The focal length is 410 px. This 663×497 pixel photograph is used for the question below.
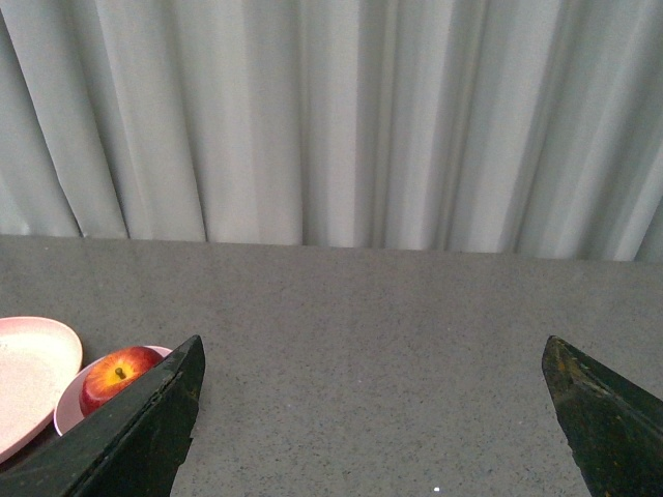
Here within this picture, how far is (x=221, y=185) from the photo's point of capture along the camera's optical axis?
699 millimetres

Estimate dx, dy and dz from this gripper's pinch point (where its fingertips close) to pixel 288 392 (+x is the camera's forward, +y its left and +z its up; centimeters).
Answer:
(35.4, 5.6, -13.1)

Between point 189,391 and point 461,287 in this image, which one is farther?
point 461,287

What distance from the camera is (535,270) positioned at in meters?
0.678

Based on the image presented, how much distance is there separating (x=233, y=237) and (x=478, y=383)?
48.2 cm

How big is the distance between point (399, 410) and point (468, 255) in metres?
0.370

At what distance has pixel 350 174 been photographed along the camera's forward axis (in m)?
0.674

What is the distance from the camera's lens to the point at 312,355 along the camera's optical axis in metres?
0.503

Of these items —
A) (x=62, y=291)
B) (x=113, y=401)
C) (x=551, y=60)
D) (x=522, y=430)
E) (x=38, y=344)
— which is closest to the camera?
(x=113, y=401)

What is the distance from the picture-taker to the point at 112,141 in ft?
2.206

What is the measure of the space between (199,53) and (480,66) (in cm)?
41.5

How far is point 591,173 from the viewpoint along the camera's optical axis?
0.650m

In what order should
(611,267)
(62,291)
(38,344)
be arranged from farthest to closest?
(611,267) > (62,291) > (38,344)

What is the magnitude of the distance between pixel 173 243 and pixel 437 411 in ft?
1.766

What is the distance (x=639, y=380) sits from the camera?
0.474 meters

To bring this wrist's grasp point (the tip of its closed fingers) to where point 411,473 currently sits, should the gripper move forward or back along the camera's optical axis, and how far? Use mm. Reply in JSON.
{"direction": "forward", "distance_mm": 274}

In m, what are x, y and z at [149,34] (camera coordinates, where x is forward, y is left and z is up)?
(0.562, 0.251, 0.301)

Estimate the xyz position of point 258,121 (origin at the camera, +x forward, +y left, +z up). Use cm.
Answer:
(62.4, 11.2, 20.0)

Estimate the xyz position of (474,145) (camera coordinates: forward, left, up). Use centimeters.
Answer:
(67.3, -23.4, 17.7)

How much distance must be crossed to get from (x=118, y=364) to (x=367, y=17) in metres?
0.525

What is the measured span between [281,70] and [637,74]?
0.506 metres

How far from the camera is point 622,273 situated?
2.197ft

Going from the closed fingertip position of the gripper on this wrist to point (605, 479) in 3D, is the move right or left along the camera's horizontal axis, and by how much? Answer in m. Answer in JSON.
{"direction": "right", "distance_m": 0.045}

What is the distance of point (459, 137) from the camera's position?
67.1cm

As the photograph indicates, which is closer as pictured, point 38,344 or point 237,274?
point 38,344

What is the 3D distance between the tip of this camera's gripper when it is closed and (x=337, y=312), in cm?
48.2

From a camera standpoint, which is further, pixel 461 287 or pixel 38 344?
pixel 461 287
